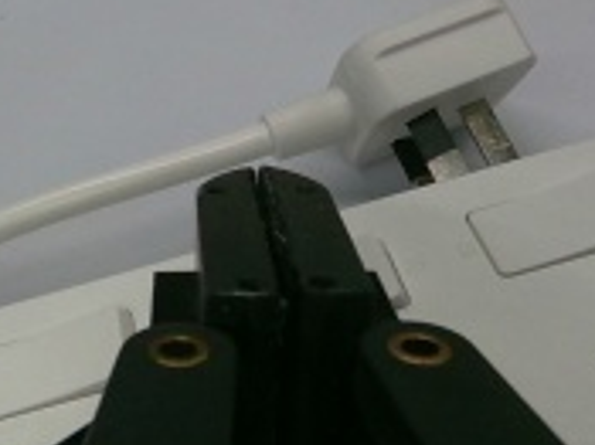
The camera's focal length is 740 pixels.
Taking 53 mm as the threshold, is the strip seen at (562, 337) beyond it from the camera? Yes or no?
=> yes
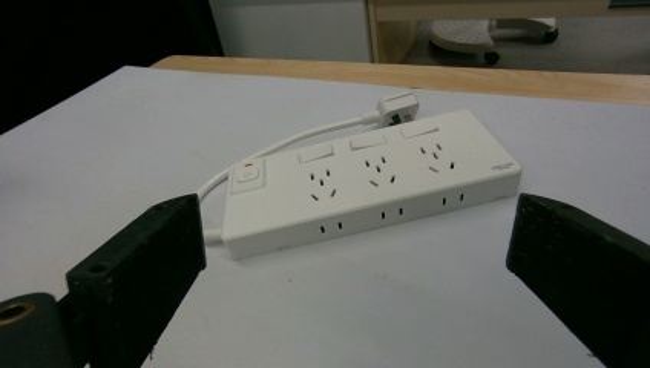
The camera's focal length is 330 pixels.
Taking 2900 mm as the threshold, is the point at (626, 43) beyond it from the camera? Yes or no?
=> no
